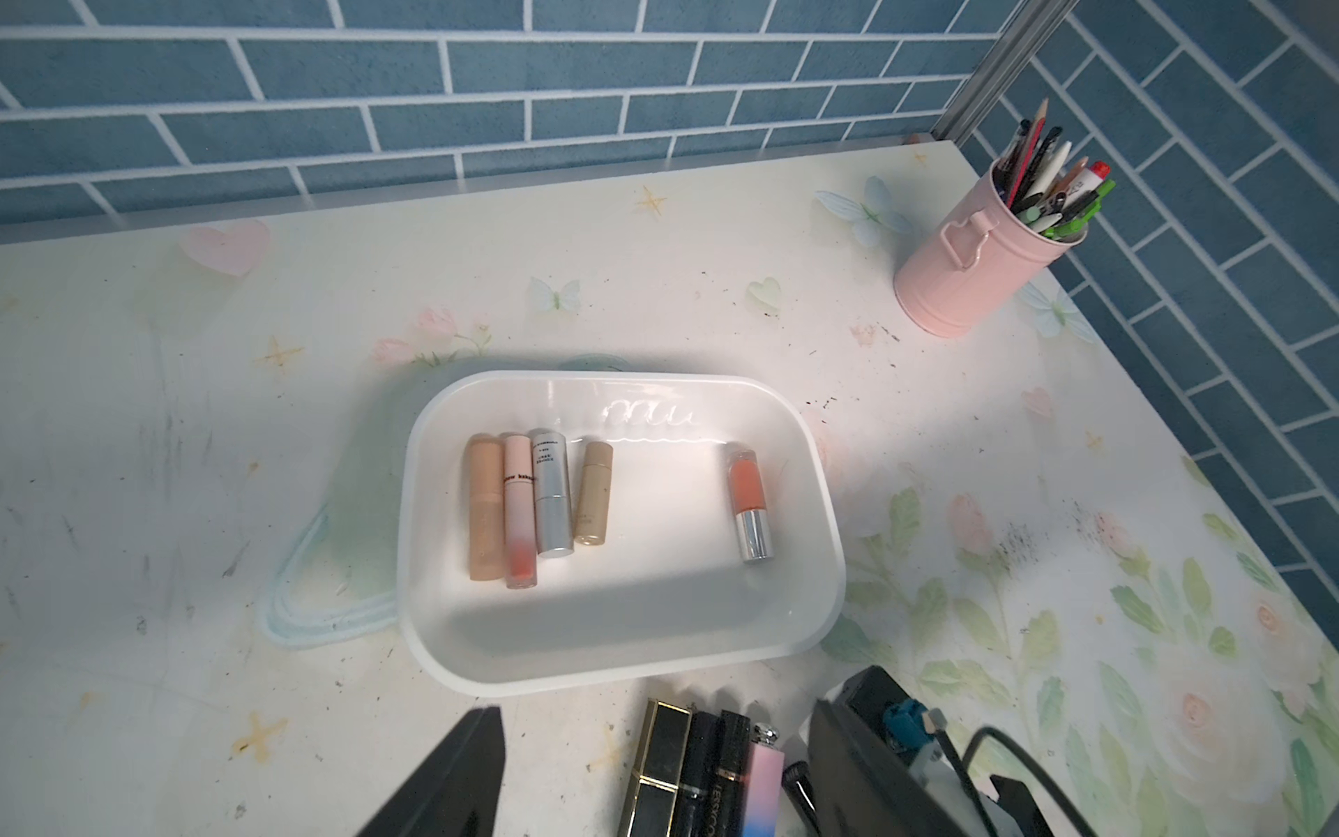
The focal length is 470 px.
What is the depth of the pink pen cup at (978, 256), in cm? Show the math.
Physical size ≈ 8.4 cm
Opposite edges: (941, 223), (1016, 290)
Apparent size = √((1016 - 941)² + (290 - 223)²) = 101 px
Depth = focal length · physical size / apparent size = 470 · 8.4 / 101 = 39.1 cm
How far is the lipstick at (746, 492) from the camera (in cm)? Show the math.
Physical size ≈ 7.6 cm
Opposite edges: (740, 451), (758, 560)
Apparent size = √((758 - 740)² + (560 - 451)²) = 110 px
Depth = focal length · physical size / apparent size = 470 · 7.6 / 110 = 32.5 cm
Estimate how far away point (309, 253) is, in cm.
34.8
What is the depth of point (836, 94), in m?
0.520
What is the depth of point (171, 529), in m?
0.267
